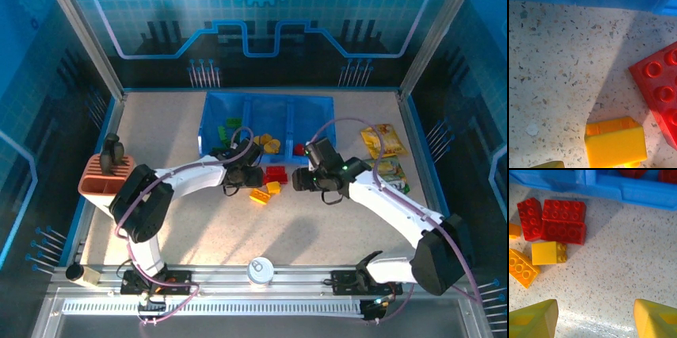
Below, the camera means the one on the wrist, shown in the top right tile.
> Check whether the yellow brick at (614, 143) measures more than 50 mm from side to side. Answer yes or no.
no
> distance camera the yellow brick at (614, 143)
Report lengths in mm. Number only.
97
